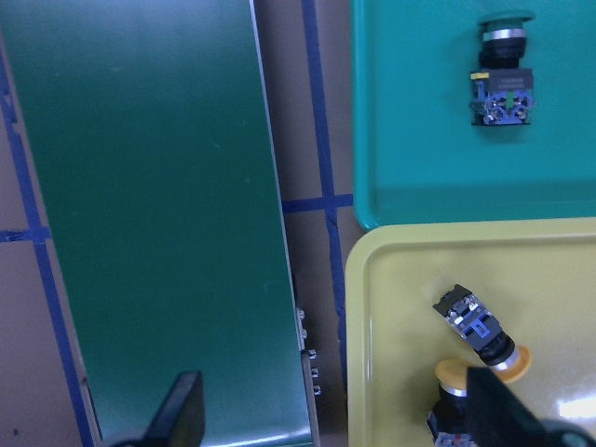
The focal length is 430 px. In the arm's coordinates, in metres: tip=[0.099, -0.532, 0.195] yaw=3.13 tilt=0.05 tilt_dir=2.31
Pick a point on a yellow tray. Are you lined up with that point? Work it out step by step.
Yellow tray: at (531, 269)
Spot straight below the gripper: (306, 257)
Error right in the image ≈ 0.189 m
Error up in the image ≈ -0.016 m
Image right, in the arm's axes = (cos(yaw), sin(yaw)) = (cos(3.13), sin(3.13)) = (-1.000, 0.012)
Image up, in the arm's axes = (-sin(yaw), cos(yaw)) = (-0.012, -1.000)
Move = error right × image right + error up × image up = 0.189 × (-1.000, 0.012) + (-0.016) × (-0.012, -1.000) = (-0.189, 0.018) m
Goal = tip + move = (0.099, -0.532) + (-0.189, 0.018) = (-0.090, -0.514) m
Distance to move = √((-0.189)² + 0.018²) = 0.190 m
Lined up (within 0.02 m)? 0.190 ≥ 0.02, so no
